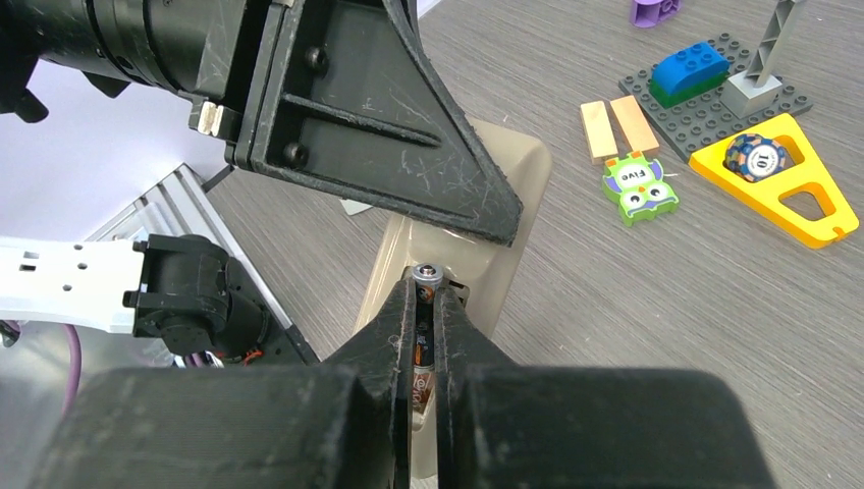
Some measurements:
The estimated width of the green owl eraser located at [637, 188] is 5.1 cm.
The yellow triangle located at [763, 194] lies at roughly 38.2 cm from the camera.
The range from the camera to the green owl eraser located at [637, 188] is 41.2 cm.
